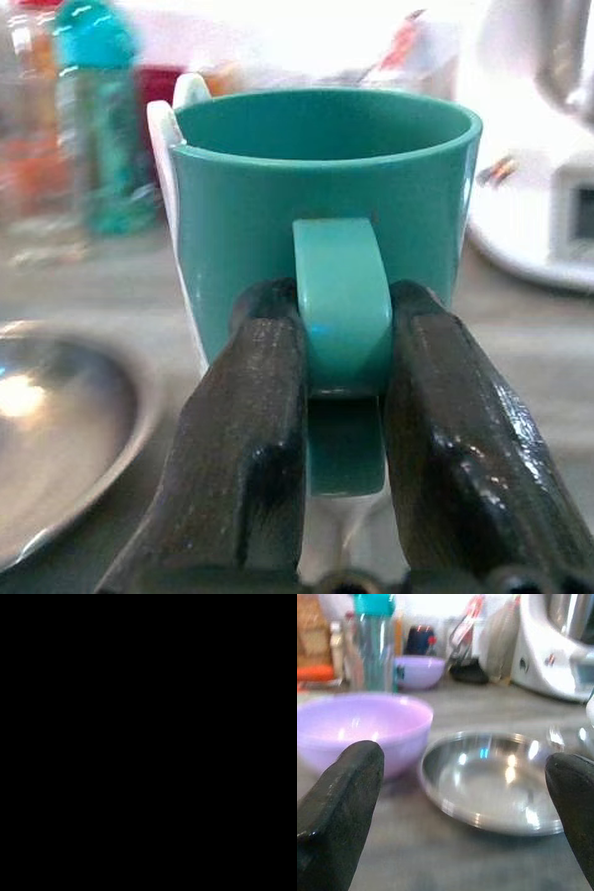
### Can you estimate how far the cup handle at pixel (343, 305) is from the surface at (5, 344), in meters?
0.240 m.

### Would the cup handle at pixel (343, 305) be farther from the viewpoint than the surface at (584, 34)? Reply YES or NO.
NO.

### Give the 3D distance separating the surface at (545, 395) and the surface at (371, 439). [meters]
0.223 m.

